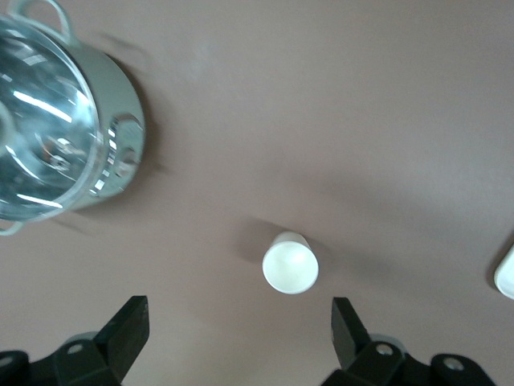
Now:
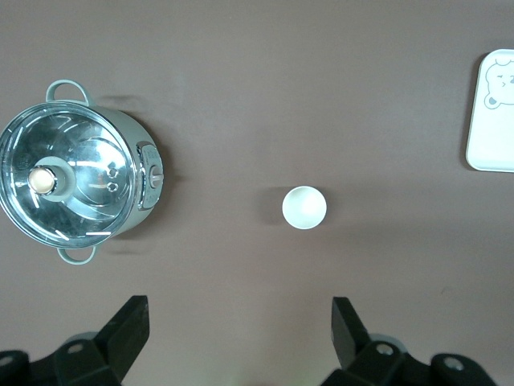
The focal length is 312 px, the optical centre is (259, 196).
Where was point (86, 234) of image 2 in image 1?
[17, 197]
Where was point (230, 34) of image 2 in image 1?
[285, 20]
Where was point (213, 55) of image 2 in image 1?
[254, 36]
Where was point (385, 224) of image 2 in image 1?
[372, 308]
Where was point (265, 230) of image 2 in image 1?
[237, 263]
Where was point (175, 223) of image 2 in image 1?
[137, 215]
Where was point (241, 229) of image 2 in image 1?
[210, 252]
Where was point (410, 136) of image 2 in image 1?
[444, 225]
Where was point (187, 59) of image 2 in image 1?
[220, 29]
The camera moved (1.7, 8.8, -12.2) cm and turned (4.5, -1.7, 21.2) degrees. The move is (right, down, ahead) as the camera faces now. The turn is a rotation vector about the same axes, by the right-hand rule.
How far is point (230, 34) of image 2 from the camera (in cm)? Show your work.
Same point in image 1: (285, 20)
Lens distortion: small
With the camera's turn undone = (285, 20) rotated by (-4.5, 1.7, -21.2) degrees = (234, 51)
Shift in y = 51 - 34 = 17 px
Pixels from centre = 51 - 196 = -145 px
Depth = (focal length * move down - pixels from centre * move ahead) / shift = (312 * 8.8 - (-145) * (-12.2)) / 17 = (2745.6 - 1769) / 17 = 976.6 / 17 = 57.4 cm
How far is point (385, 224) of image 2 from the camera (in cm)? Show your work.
Same point in image 1: (372, 308)
Lens distortion: small
With the camera's turn undone = (372, 308) rotated by (-4.5, 1.7, -21.2) degrees = (424, 285)
Shift in y = 285 - 224 = 61 px
Pixels from centre = 285 - 196 = 89 px
Depth = (focal length * move down - pixels from centre * move ahead) / shift = (312 * 8.8 - 89 * (-12.2)) / 61 = (2745.6 - (-1085.8)) / 61 = 3831.4 / 61 = 62.8 cm
